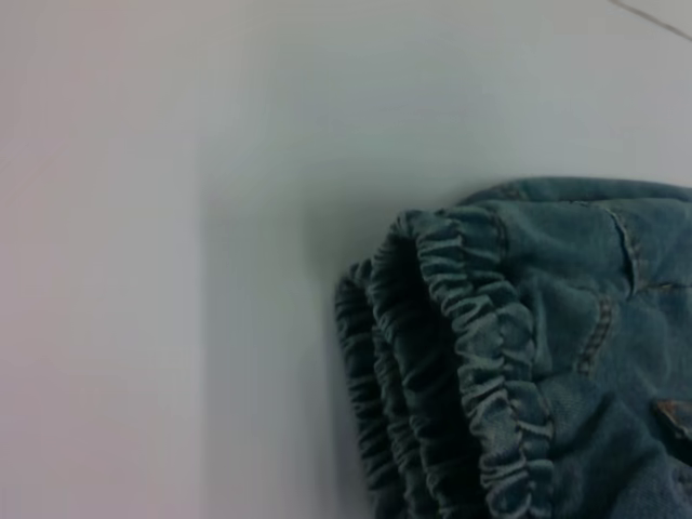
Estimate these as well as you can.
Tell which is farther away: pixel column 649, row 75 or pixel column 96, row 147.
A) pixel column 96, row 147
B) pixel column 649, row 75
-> B) pixel column 649, row 75
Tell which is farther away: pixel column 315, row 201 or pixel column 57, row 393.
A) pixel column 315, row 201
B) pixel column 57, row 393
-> A) pixel column 315, row 201
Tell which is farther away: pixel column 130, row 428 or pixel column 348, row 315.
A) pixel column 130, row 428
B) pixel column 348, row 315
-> B) pixel column 348, row 315
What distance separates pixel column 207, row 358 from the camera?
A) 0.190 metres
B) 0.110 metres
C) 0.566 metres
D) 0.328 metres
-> A) 0.190 metres
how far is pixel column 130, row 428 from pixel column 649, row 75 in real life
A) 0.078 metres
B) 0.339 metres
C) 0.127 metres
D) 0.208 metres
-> B) 0.339 metres
